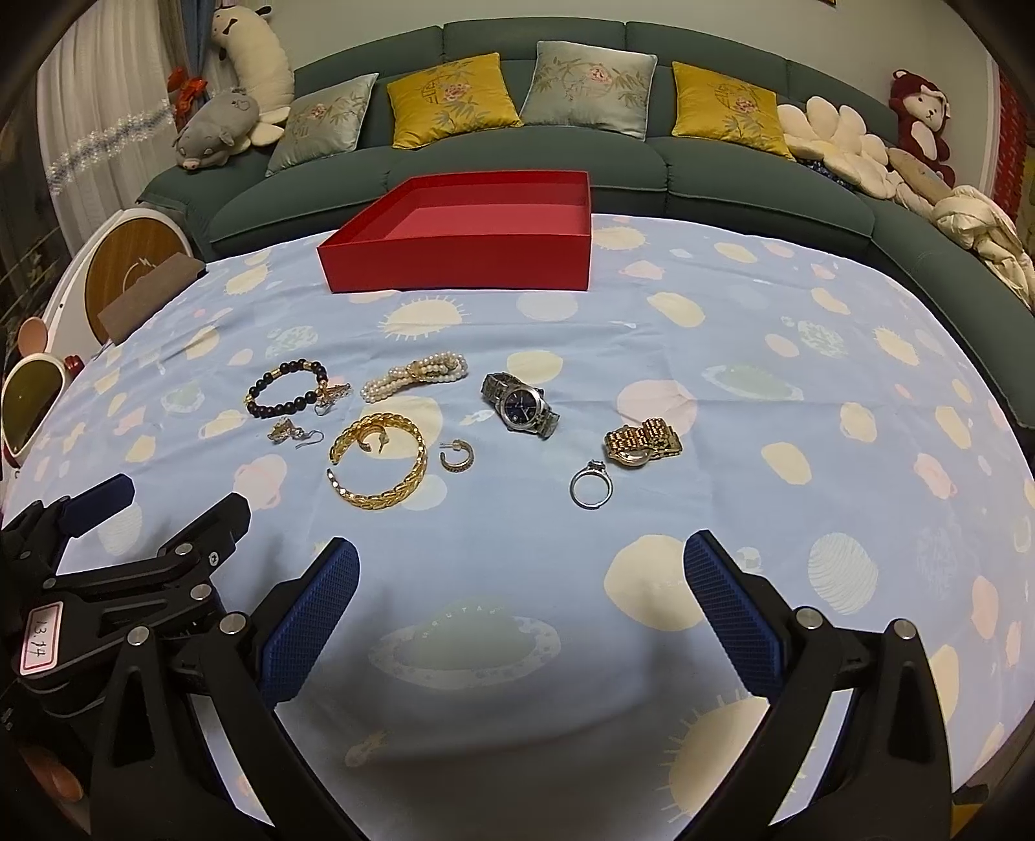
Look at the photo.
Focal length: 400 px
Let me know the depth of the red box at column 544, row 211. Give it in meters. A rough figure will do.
0.44 meters
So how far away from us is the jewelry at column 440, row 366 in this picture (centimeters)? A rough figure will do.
24 centimeters
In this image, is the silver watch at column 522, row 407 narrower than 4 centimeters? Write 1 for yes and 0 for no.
1
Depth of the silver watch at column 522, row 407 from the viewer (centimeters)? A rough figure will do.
21 centimeters
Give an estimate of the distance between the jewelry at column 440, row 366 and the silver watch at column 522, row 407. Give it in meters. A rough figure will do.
0.06 meters
